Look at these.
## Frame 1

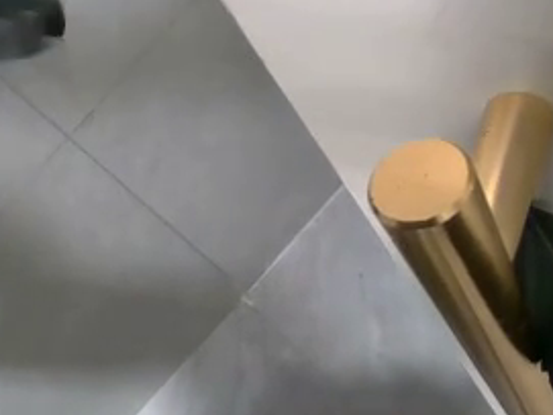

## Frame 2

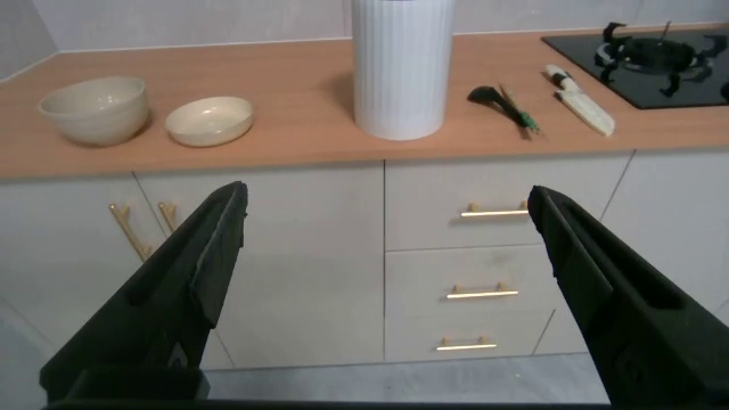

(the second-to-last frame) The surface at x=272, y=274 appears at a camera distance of 91.5 centimeters.
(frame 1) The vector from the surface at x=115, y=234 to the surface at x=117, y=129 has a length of 12.1 centimeters.
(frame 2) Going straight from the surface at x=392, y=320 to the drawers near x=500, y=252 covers 29.6 centimeters.
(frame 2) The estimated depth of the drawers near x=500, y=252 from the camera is 71.0 centimeters.
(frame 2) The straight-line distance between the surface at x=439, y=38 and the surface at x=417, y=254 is 38.1 centimeters.
